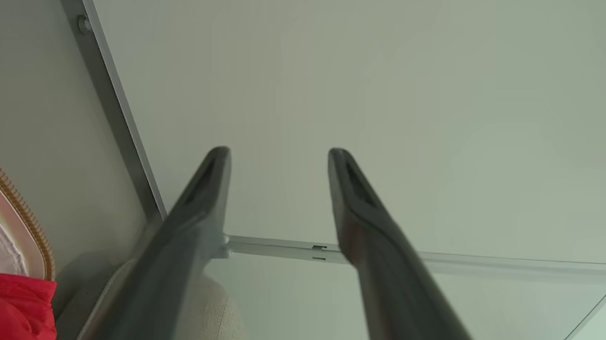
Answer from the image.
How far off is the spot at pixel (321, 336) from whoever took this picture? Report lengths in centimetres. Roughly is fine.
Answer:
123
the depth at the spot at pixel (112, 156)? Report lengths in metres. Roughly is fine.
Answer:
0.76
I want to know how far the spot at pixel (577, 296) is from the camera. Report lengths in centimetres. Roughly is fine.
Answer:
94
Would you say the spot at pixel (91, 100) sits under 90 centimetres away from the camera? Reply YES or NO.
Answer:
YES
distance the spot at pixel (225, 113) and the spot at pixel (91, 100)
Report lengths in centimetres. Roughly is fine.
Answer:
29
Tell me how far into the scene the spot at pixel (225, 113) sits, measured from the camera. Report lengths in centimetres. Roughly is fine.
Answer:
67
